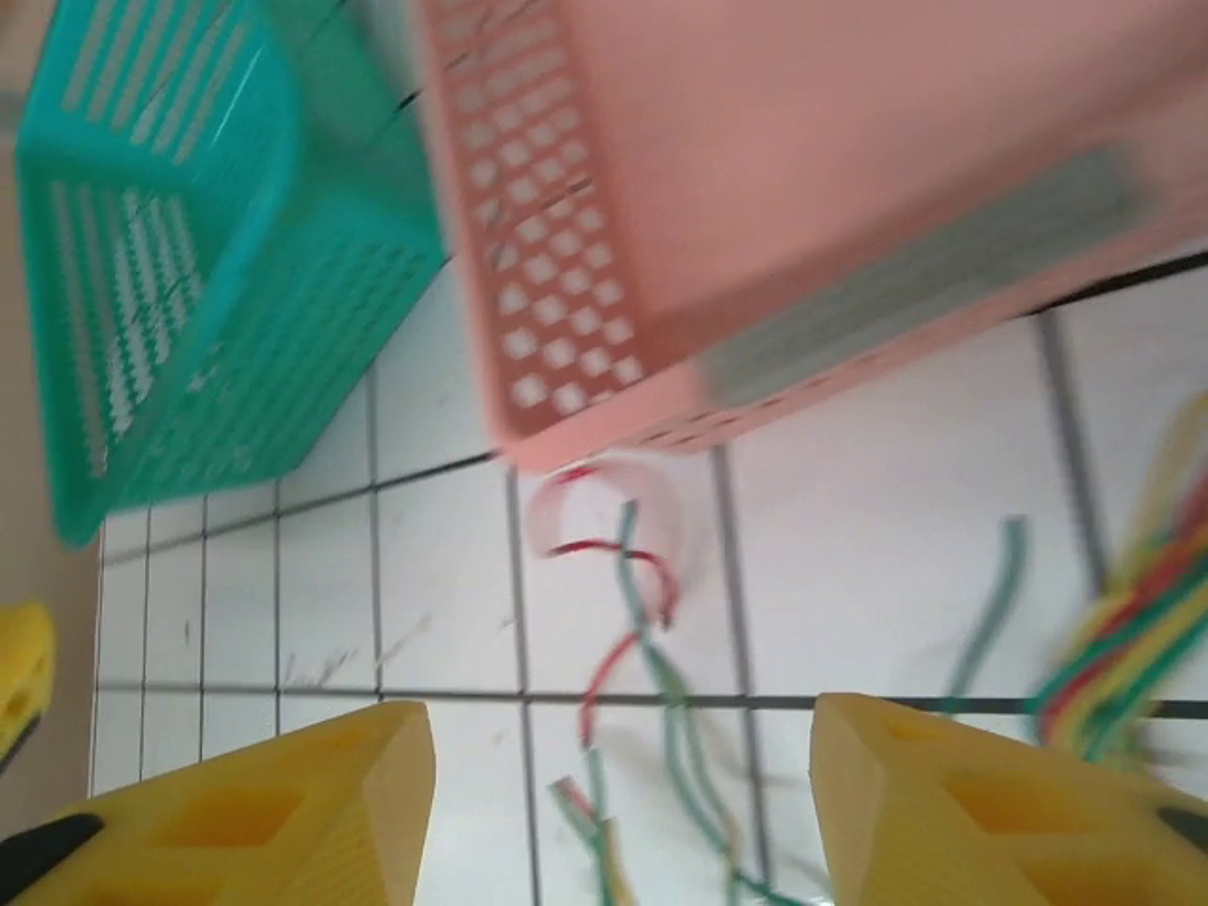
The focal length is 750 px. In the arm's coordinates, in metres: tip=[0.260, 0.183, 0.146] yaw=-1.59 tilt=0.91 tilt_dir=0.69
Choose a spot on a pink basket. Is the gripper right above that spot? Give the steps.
Pink basket: at (723, 208)
Going straight down, the gripper lands at: (953, 654)
Gap right in the picture ~ -0.057 m
Gap up in the picture ~ 0.145 m
Picture right, in the arm's axes = (cos(yaw), sin(yaw)) = (cos(-1.59), sin(-1.59)) = (-0.019, -1.000)
Picture up, in the arm's axes = (-sin(yaw), cos(yaw)) = (1.000, -0.019)
Move = gap right * picture right + gap up * picture up = -0.057 * (-0.019, -1.000) + 0.145 * (1.000, -0.019) = (0.146, 0.054) m
New position = tip + move = (0.260, 0.183) + (0.146, 0.054) = (0.406, 0.237) m
Length of the move = sqrt(0.146**2 + 0.054**2) = 0.156 m
Lined up (within 0.02 m)? 0.156 >= 0.02, so no
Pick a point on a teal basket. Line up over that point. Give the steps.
Teal basket: at (165, 372)
Going straight down, the gripper lands at: (953, 654)
Gap right in the picture ~ -0.246 m
Gap up in the picture ~ 0.106 m
Picture right, in the arm's axes = (cos(yaw), sin(yaw)) = (cos(-1.59), sin(-1.59)) = (-0.019, -1.000)
Picture up, in the arm's axes = (-sin(yaw), cos(yaw)) = (1.000, -0.019)
Move = gap right * picture right + gap up * picture up = -0.246 * (-0.019, -1.000) + 0.106 * (1.000, -0.019) = (0.111, 0.244) m
New position = tip + move = (0.260, 0.183) + (0.111, 0.244) = (0.371, 0.427) m
Length of the move = sqrt(0.111**2 + 0.244**2) = 0.268 m
Already lined up (within 0.02 m)? 0.268 >= 0.02, so no
